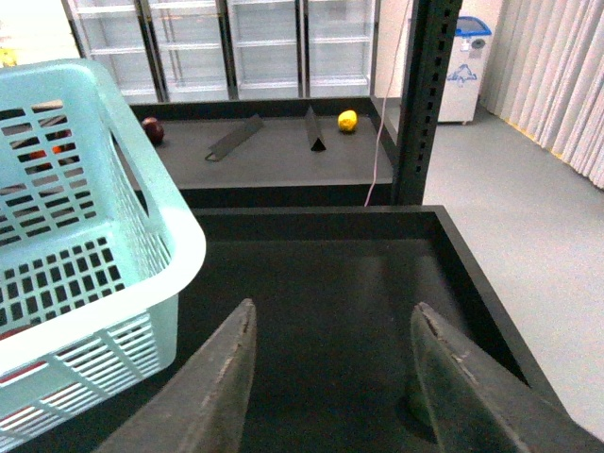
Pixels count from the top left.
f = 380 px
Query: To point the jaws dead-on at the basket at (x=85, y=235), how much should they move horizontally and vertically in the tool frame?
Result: 10.0in left and 5.7in down
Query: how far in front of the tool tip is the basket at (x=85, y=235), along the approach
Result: 11.3in
